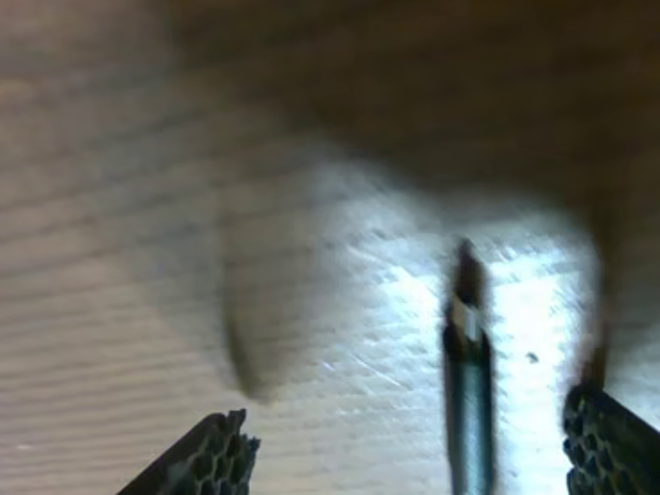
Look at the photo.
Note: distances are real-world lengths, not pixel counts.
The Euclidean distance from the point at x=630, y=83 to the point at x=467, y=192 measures 2.3 cm.
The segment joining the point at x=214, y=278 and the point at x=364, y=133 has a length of 3.4 cm.
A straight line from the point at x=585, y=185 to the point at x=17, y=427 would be 11.7 cm long.
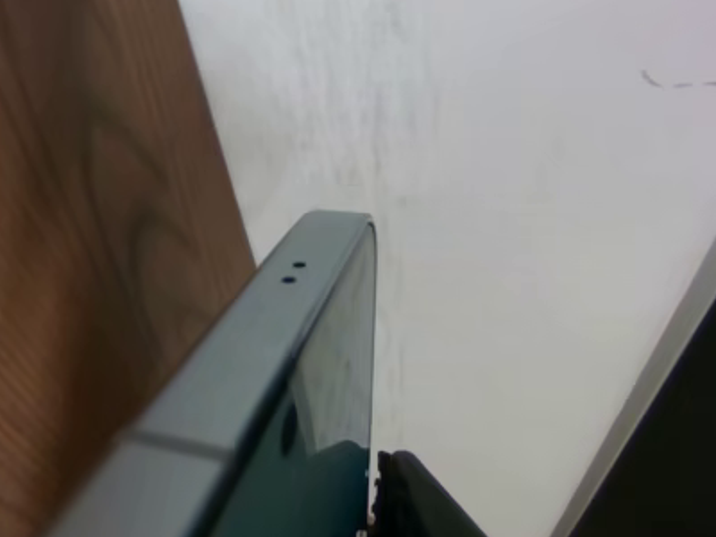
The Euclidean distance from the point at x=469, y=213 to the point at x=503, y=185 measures 3.8 cm.
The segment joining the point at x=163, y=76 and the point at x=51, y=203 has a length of 12.4 cm.
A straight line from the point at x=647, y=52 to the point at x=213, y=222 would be 34.4 cm long.
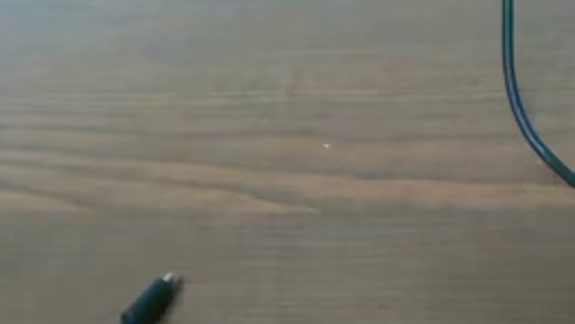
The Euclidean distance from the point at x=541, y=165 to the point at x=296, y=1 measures 20.7 cm.
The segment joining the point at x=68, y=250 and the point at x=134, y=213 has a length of 3.1 cm.
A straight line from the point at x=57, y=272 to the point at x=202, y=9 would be 21.1 cm long.
